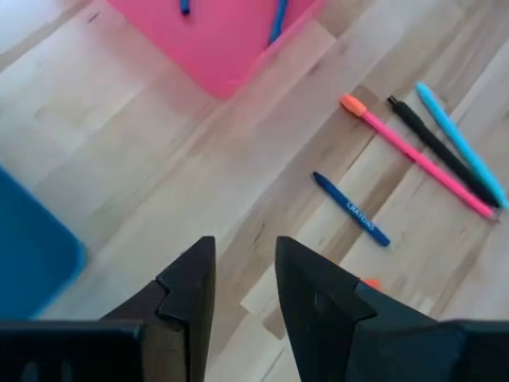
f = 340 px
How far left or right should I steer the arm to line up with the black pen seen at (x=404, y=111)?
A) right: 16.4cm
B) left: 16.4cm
A
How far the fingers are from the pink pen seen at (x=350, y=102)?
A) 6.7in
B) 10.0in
B
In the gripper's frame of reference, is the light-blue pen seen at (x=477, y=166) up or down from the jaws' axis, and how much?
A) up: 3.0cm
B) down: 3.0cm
B
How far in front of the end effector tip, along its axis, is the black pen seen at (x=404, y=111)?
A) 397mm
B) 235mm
B
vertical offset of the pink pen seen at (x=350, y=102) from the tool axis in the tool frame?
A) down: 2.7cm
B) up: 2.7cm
B
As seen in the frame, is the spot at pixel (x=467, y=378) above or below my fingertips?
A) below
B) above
A
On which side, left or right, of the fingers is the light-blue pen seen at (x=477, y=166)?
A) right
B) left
A
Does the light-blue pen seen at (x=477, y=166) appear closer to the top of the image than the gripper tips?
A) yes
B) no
A
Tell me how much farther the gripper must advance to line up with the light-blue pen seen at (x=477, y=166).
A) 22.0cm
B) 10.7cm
A
